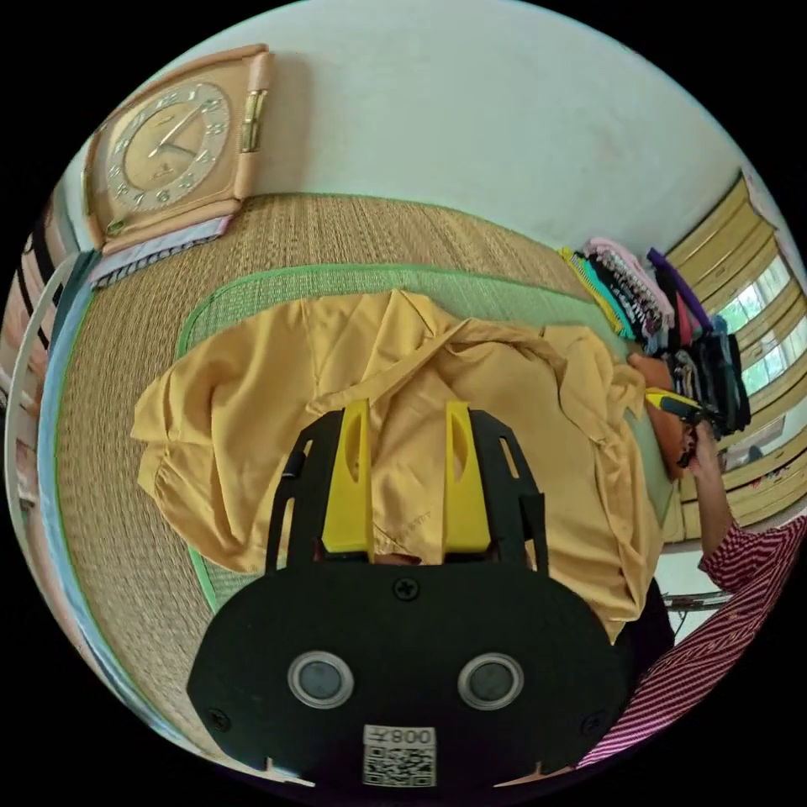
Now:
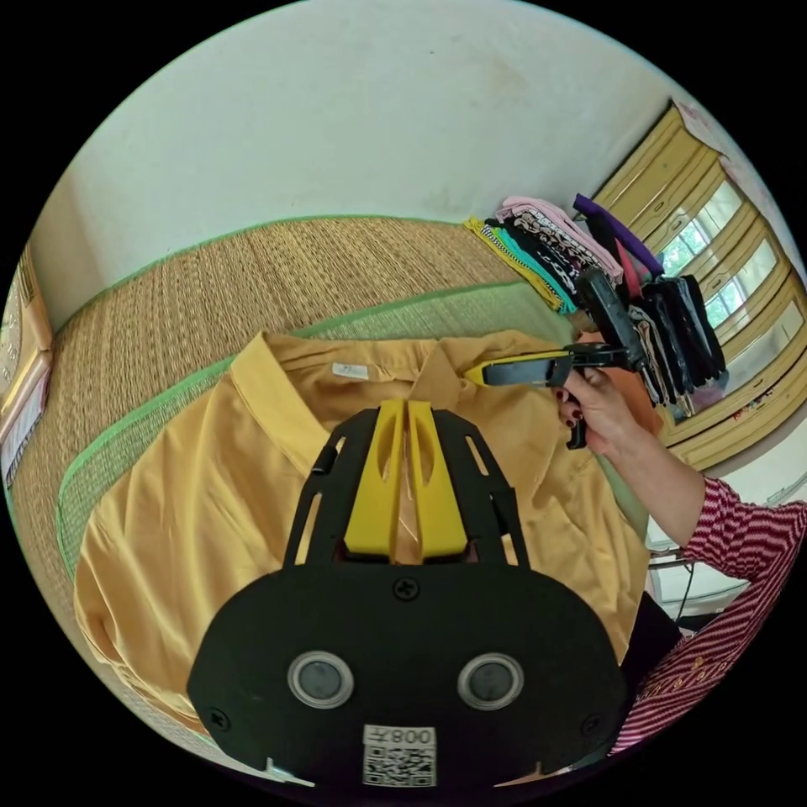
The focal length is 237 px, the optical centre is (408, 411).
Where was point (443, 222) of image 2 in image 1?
[544, 244]
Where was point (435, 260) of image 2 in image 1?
[538, 267]
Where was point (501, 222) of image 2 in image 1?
[586, 256]
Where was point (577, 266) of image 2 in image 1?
[639, 301]
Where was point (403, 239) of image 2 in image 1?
[518, 246]
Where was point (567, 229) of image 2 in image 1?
[636, 271]
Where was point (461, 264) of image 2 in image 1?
[554, 277]
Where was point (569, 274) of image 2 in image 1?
[632, 306]
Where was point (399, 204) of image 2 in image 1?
[518, 222]
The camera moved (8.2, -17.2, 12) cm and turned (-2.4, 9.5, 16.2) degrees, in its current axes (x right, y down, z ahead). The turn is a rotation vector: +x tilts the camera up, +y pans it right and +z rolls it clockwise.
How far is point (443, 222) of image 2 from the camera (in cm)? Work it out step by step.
In image 1: (544, 244)
Lens distortion: too large to triangulate
Estimated depth ≈ 48.8 cm
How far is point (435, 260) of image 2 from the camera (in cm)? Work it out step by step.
In image 1: (538, 267)
Lens distortion: too large to triangulate
Estimated depth ≈ 38.5 cm
